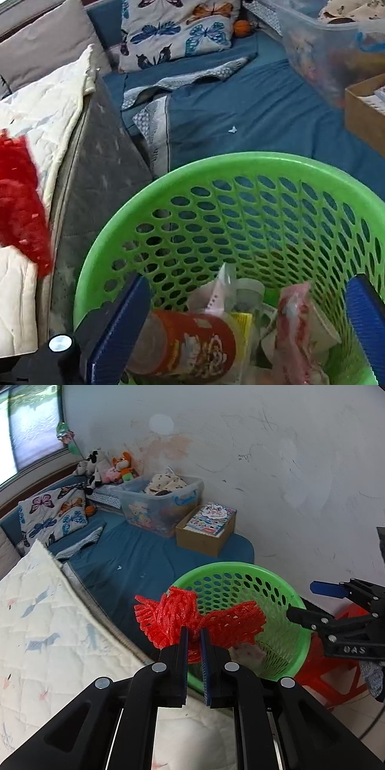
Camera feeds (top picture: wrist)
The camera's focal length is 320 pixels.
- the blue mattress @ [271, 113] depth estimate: 82.6 centimetres
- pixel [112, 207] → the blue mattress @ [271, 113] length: 55.3 centimetres
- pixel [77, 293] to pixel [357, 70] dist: 75.7 centimetres
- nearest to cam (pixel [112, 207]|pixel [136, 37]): Pixel [112, 207]
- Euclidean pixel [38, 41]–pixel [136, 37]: 52.7 centimetres
